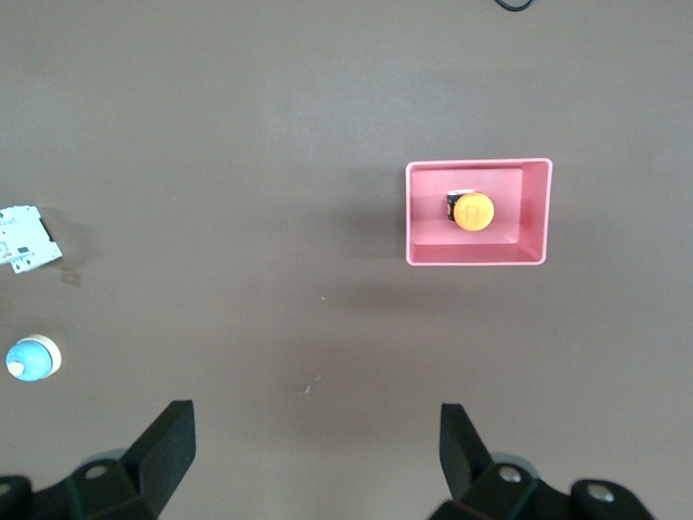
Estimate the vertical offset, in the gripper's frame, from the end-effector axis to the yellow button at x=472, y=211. up by 3.1 inches
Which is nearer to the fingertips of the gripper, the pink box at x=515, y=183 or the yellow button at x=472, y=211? the yellow button
